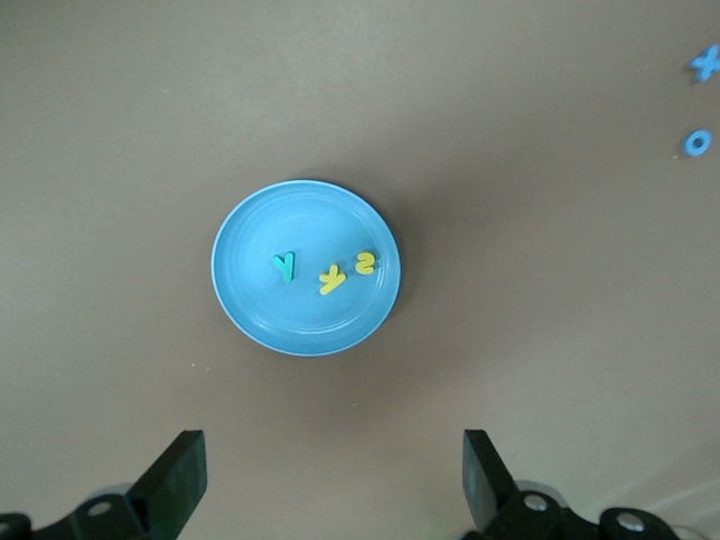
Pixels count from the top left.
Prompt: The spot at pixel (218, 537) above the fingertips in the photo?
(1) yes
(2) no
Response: 2

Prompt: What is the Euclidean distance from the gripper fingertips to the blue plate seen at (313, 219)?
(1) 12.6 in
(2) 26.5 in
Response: 1

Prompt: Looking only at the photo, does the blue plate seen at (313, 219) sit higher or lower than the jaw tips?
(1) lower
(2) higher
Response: 2

